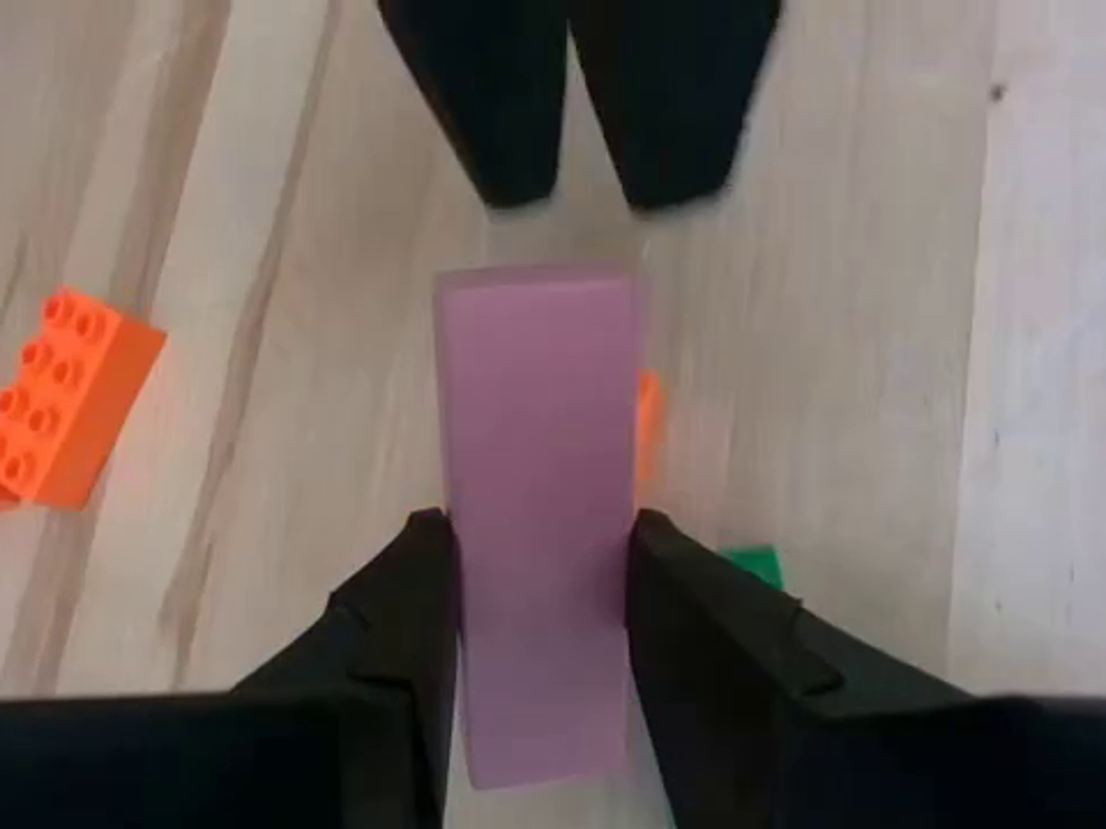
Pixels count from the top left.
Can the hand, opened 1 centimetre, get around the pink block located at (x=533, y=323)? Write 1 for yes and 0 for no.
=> 0
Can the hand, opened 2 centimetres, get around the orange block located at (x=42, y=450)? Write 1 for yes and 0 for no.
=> 0
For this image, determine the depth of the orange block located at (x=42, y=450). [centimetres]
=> Around 22.5 centimetres
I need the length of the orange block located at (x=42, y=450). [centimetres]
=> Around 6.3 centimetres
